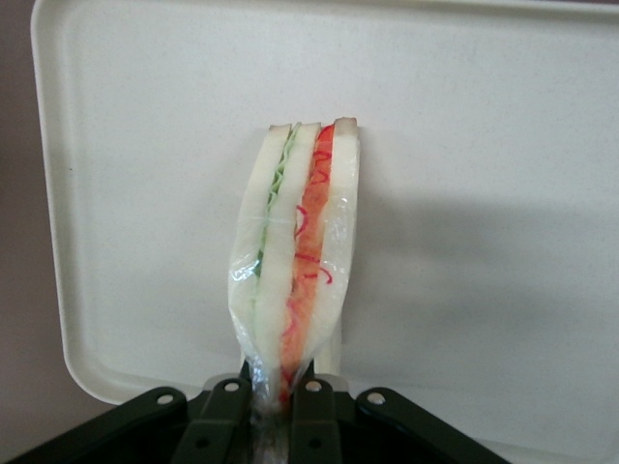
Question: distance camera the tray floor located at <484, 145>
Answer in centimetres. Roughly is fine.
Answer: 20cm.

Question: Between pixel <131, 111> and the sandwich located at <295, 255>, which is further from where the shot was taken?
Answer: Pixel <131, 111>.

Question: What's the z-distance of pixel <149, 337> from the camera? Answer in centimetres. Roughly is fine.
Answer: 26cm.

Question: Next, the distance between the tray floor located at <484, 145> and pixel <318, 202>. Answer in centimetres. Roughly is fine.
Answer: 11cm.

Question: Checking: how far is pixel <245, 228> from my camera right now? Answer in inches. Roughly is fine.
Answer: 5in.

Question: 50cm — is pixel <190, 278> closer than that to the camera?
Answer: Yep.

